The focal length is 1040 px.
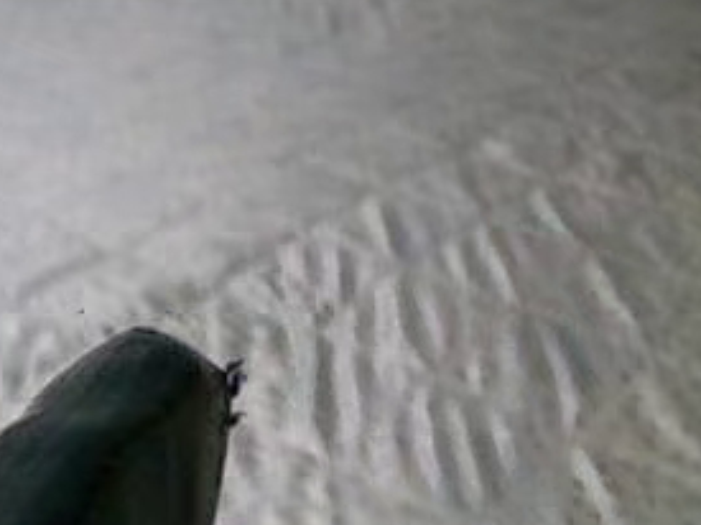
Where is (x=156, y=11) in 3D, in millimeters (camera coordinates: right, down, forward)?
(-221, -290, 1283)

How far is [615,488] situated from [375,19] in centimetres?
79.8

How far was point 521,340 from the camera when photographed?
664mm

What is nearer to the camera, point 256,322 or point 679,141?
point 256,322

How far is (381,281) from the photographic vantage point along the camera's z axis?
29.03 inches

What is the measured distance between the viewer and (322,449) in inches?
23.17

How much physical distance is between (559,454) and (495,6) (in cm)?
79.2

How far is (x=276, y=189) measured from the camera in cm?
86.8

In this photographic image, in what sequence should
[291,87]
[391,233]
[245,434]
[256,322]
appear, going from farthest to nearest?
[291,87] > [391,233] > [256,322] > [245,434]

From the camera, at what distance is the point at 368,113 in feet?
3.254

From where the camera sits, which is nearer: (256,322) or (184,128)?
(256,322)

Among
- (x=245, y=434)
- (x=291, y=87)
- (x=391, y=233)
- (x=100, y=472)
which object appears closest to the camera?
(x=100, y=472)

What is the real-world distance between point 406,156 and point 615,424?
1.260ft

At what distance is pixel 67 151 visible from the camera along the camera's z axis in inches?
37.68

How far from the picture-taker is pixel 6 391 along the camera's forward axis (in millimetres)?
663

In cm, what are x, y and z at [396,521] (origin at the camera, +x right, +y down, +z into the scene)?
(2.4, 13.5, 53.5)

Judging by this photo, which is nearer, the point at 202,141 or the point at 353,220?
the point at 353,220

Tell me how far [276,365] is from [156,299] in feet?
0.402

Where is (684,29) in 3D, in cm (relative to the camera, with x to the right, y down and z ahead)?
(37.6, -26.3, 115.7)

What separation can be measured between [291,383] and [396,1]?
74.7 centimetres

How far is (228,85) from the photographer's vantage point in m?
1.066

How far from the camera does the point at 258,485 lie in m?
0.568
